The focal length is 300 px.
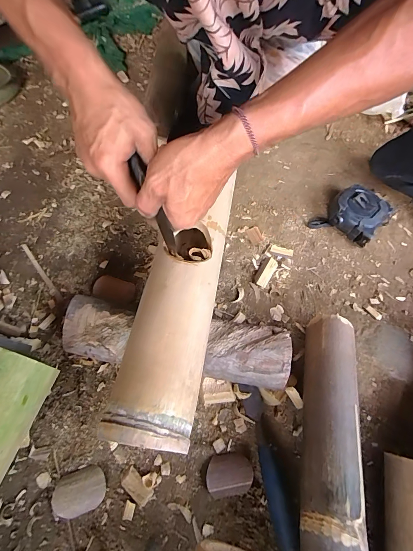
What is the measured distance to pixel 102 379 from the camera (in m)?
0.382

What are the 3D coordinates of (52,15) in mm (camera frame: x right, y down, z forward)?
(-129, -217, 250)

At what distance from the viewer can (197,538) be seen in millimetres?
324

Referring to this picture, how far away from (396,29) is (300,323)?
0.322 m

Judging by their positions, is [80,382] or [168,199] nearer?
[168,199]

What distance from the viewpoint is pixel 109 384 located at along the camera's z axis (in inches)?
14.92

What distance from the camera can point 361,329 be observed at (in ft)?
1.352

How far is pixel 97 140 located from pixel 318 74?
19.2cm

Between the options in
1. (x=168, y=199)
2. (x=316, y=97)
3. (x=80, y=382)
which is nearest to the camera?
(x=316, y=97)

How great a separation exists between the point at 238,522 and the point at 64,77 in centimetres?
48.6

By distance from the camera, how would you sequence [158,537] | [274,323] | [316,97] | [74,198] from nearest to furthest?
[316,97] < [158,537] < [274,323] < [74,198]

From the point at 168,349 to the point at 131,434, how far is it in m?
0.074

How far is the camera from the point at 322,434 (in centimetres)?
30.8

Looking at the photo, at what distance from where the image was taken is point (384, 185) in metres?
0.534

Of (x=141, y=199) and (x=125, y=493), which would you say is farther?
(x=125, y=493)

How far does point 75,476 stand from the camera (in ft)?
1.105

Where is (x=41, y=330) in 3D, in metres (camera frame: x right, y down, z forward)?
(-0.226, 0.076, 0.410)

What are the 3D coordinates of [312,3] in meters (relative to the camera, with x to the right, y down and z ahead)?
(0.119, -0.306, 0.336)

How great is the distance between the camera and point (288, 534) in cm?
32.0

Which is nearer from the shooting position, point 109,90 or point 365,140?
point 109,90

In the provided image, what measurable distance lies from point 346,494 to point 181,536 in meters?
0.181

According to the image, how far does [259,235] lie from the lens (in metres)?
0.479

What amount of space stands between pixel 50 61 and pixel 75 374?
34.4 cm
